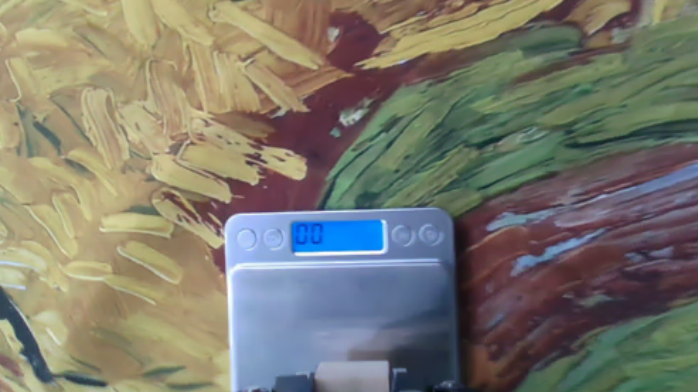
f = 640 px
Query: Could you estimate how far the surface at [424, 47] is from the camera in centimetres? Roughly is fine.
Result: 29 centimeters.
Query: Check whether the distance from the camera to the surface at [384, 87] is below 70 centimeters.
Result: Yes.
Query: What's the distance to the surface at [172, 258] from the camera position in centimetres? Roughly is fine.
Result: 31 centimeters.
Query: Please give distance of the surface at [684, 70] from the surface at [384, 87]. [centimetres] Roughly is fine.
Result: 13 centimeters.
Query: Next, the distance between the surface at [424, 47] and the surface at [30, 41]. [centimetres] Roughly is fine.
Result: 19 centimeters.
